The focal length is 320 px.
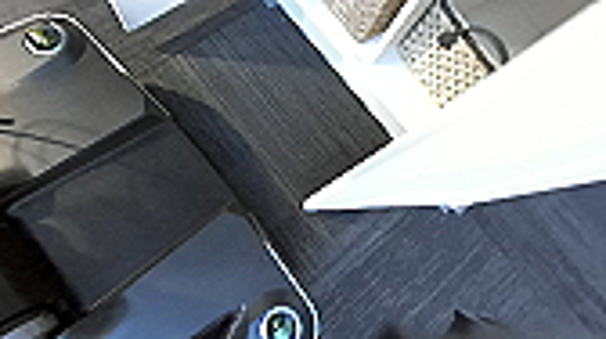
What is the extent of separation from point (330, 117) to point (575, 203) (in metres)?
0.722

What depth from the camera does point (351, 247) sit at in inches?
29.61

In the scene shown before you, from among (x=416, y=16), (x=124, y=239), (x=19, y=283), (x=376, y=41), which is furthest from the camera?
(x=376, y=41)

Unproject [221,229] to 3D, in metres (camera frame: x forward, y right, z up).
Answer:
(0.461, -0.106, -0.083)

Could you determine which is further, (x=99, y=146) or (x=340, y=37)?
(x=340, y=37)

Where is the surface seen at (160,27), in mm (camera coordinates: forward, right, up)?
(788, -337, 366)

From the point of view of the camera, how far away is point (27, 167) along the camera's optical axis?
419mm

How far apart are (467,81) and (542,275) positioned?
1.871 feet

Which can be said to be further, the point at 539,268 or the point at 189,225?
the point at 539,268

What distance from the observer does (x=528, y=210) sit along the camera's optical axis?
2.742ft

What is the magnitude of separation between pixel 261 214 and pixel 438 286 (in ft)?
1.524

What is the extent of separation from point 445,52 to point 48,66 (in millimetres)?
691

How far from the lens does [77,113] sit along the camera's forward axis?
45.5 cm

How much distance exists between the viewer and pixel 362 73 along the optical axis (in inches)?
29.24

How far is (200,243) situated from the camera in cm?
44.7

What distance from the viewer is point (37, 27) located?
0.457 m

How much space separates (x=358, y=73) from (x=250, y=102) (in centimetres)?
27.5

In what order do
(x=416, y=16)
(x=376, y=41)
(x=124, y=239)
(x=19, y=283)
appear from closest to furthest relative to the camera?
(x=19, y=283) < (x=124, y=239) < (x=416, y=16) < (x=376, y=41)

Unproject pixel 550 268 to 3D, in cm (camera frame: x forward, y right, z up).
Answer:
(81.2, 66.6, -25.1)

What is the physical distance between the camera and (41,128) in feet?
1.435

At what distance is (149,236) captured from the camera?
0.462 metres

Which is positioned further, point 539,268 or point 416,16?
point 539,268

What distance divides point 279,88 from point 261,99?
0.055 meters
